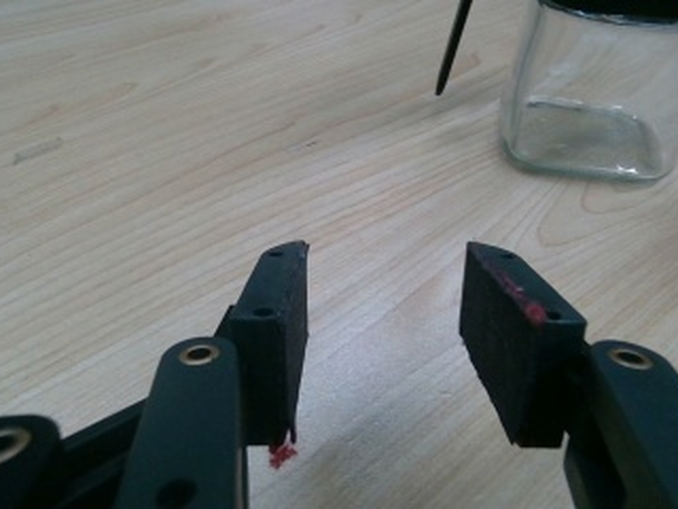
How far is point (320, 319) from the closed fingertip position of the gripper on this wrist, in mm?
43

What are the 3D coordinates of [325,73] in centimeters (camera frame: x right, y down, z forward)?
(-0.8, -10.6, 26.9)

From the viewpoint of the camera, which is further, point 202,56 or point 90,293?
point 202,56

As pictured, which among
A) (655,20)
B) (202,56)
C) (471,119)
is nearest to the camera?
(655,20)

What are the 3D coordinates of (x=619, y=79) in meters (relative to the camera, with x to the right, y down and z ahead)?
(0.103, -0.064, 0.167)

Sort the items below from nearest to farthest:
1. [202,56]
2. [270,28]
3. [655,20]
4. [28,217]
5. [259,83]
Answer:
[655,20]
[28,217]
[259,83]
[202,56]
[270,28]

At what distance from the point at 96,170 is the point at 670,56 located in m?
0.233

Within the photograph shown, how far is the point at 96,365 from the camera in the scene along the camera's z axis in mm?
140

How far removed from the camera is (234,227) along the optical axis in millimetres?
181

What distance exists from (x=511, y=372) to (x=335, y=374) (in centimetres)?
6.6

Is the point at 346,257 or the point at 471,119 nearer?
the point at 346,257

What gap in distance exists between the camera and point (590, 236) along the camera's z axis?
0.175 m

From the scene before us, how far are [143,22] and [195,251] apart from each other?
0.793 feet

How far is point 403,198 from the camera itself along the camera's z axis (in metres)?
0.192

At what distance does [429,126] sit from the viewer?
229 millimetres

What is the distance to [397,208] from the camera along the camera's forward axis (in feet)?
0.615

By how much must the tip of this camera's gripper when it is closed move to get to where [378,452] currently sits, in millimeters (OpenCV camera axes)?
(0, 45, 8)

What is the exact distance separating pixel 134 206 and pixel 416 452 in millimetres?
145

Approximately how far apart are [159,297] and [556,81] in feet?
0.547

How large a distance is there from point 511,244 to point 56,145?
0.702 ft

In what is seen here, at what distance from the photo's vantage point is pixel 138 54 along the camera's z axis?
11.47 inches

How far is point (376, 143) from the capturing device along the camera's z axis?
8.66 inches

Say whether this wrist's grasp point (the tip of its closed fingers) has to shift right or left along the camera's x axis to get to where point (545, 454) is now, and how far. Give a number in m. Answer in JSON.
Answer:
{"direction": "right", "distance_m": 0.044}

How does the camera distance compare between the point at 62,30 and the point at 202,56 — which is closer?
the point at 202,56

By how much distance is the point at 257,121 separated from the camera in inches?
9.21

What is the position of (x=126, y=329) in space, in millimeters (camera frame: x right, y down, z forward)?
(-69, 24, 149)

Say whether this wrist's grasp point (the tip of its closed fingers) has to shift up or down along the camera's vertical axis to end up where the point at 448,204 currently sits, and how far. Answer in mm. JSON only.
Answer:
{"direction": "up", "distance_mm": 28}
